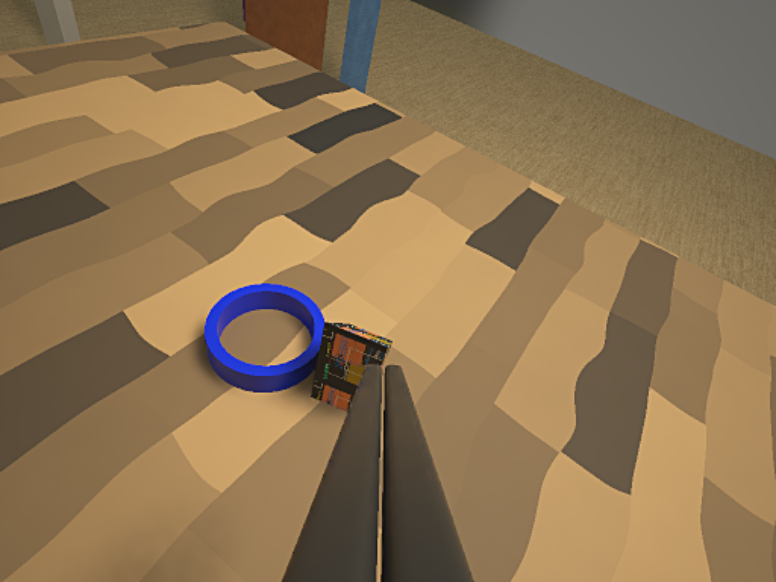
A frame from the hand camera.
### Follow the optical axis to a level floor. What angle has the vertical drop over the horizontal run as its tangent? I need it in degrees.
45

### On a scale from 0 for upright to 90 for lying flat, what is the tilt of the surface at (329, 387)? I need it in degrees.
0

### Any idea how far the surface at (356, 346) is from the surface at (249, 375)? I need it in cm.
9

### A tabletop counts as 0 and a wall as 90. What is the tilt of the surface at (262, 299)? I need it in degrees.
89

